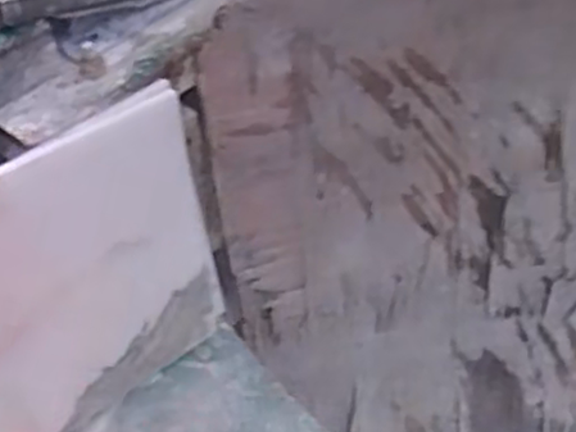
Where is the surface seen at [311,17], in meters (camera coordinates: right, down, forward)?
(0.022, -0.188, 0.837)

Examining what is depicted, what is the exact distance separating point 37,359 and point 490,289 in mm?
549

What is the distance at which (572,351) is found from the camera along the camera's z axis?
3.909 ft

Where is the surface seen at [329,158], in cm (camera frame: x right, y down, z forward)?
(4.5, -6.3, 96.8)

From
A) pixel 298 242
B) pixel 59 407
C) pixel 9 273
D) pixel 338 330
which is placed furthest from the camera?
pixel 338 330

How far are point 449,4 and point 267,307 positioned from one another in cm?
43.6

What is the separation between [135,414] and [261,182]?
0.279 meters

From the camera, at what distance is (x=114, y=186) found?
0.830 meters

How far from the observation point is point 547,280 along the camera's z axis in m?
1.106

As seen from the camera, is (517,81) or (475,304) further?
(475,304)

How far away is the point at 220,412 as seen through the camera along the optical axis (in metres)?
0.971

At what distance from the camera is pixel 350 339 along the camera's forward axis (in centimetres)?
114.6

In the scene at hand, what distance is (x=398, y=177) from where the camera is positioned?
99.1 cm

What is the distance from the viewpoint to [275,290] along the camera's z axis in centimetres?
106.8

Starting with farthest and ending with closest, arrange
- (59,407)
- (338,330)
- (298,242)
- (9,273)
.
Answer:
1. (338,330)
2. (298,242)
3. (59,407)
4. (9,273)

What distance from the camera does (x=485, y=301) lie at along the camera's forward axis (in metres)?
1.116

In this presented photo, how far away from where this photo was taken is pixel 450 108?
0.935 metres

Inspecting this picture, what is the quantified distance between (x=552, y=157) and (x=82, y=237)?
516mm

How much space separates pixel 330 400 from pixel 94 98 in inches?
23.02

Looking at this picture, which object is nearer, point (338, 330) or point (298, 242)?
point (298, 242)

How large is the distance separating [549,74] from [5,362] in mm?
604

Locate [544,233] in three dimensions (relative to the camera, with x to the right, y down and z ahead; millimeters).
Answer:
(307, 21, 1059)

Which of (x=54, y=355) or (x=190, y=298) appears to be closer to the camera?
(x=54, y=355)
